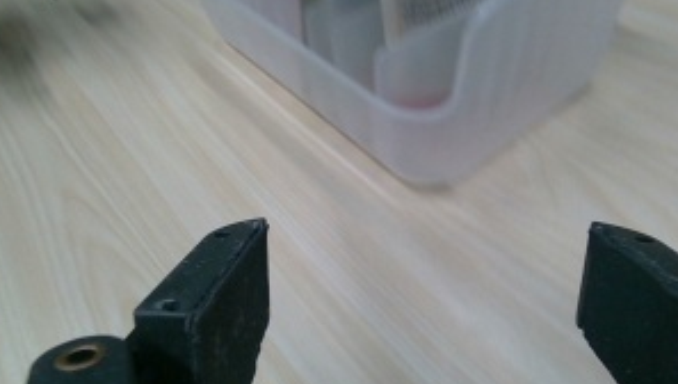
### Quick one: the spot at x=596, y=129 or the spot at x=270, y=1, which is farther out from the camera?
spot at x=270, y=1

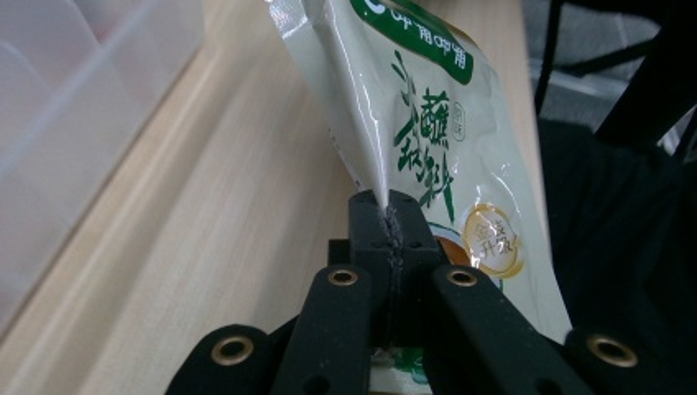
### Quick one: the spot at x=120, y=111 or the spot at x=526, y=86, which is farther out from the camera?
spot at x=526, y=86

